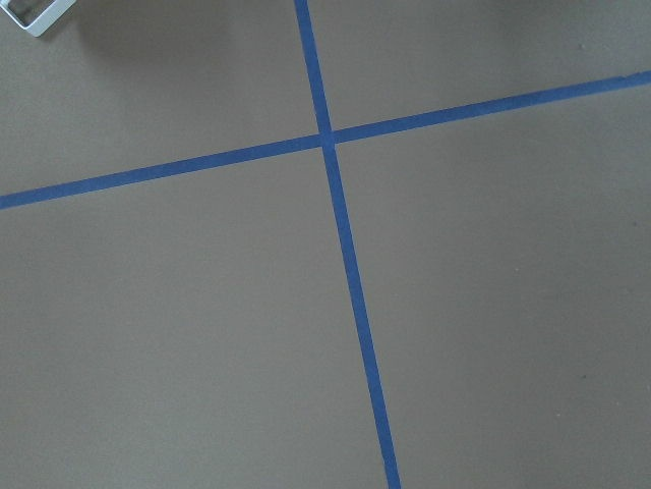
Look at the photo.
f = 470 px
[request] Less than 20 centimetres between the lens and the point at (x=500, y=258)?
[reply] No
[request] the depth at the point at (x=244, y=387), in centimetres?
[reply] The point at (x=244, y=387) has a depth from the camera of 36.8 centimetres.
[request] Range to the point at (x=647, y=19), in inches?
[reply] The camera is separated from the point at (x=647, y=19) by 14.2 inches.
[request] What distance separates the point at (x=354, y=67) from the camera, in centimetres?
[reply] The point at (x=354, y=67) sits 36.2 centimetres from the camera.
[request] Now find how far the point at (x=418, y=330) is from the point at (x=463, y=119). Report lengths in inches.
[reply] The estimated distance from the point at (x=418, y=330) to the point at (x=463, y=119) is 6.5 inches.
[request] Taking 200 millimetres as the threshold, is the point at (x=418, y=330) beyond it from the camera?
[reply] Yes
